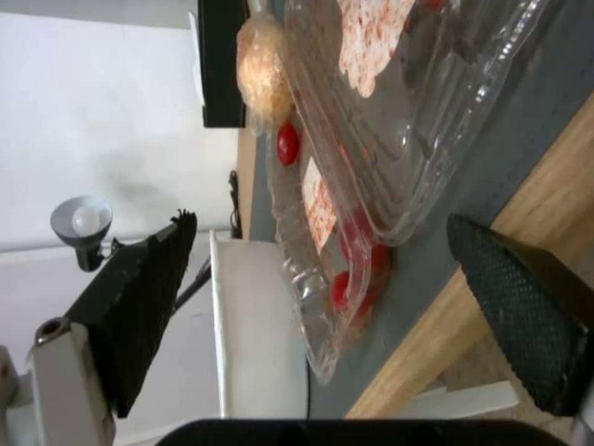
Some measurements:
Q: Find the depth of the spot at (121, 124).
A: 781 mm.
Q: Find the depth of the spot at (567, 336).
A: 69 mm.
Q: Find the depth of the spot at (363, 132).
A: 192 mm.
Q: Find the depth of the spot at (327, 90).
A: 233 mm.
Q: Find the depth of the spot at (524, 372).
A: 82 mm.
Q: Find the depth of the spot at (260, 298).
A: 318 mm.
